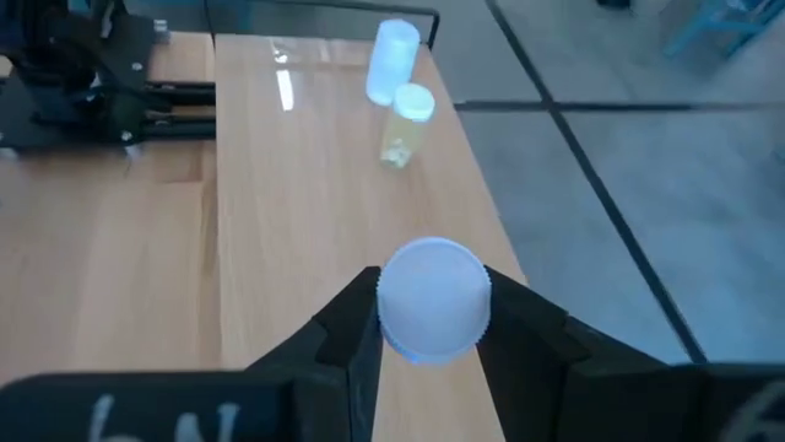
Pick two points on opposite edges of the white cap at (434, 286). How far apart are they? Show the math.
Actual span ≈ 2.9 cm
Opposite edges: (434, 236), (434, 364)
Span in the image = 364 − 236 = 128 px
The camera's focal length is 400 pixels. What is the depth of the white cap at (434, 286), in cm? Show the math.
Distance from the camera = focal length × actual span ÷ span in the image = 400 × 2.9 ÷ 128 = 9.1 cm
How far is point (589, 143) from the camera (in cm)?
194.0
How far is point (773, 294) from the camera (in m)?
1.702
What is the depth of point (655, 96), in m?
2.313
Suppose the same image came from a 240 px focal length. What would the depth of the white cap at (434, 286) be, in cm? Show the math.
Distance from the camera = focal length × actual span ÷ span in the image = 240 × 2.9 ÷ 128 = 5.4 cm
